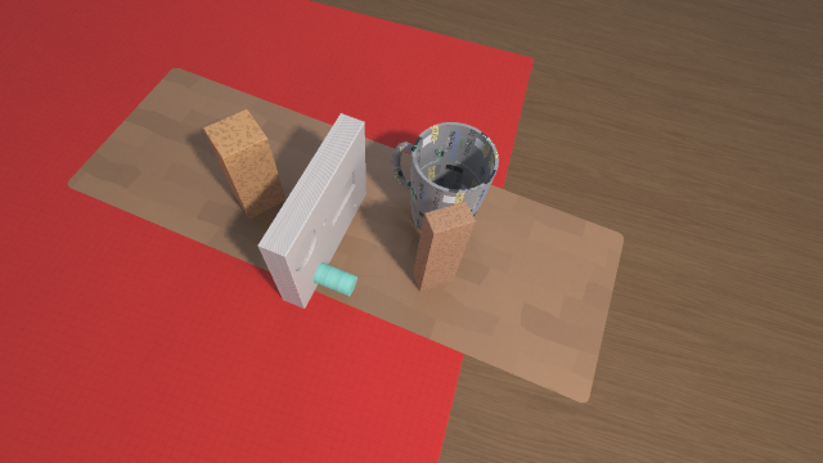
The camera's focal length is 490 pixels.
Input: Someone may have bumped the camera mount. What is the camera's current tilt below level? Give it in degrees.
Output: 62
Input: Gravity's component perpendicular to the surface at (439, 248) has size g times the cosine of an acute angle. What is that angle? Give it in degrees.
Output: 90
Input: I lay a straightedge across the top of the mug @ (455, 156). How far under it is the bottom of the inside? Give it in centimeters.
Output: 11
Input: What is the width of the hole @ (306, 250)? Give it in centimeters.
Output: 4
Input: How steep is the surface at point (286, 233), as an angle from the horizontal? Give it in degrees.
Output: 0
